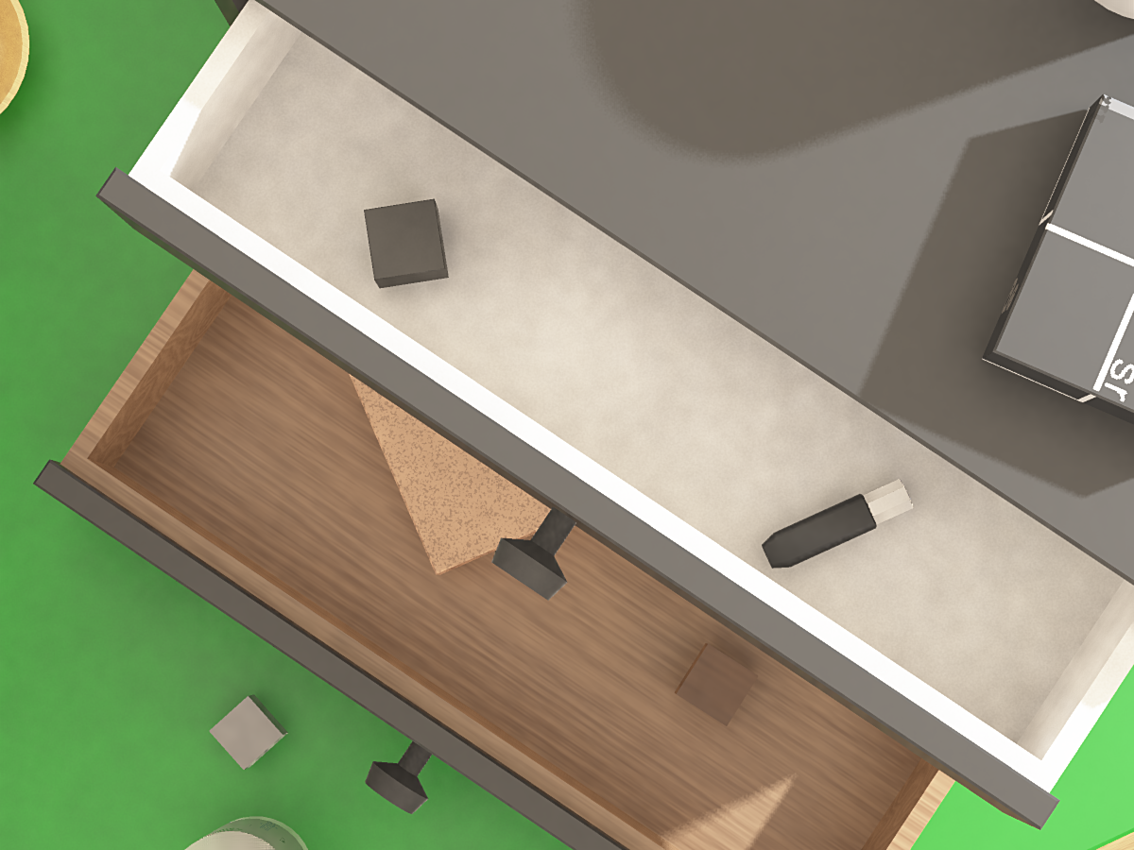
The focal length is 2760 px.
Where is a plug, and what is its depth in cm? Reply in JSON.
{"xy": [835, 525], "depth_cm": 99.3}
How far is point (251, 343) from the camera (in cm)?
120.8
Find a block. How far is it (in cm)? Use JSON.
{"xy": [249, 731], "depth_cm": 119.0}
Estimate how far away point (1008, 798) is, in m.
0.917
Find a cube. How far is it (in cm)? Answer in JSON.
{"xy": [405, 244], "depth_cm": 98.7}
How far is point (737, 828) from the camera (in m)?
1.193
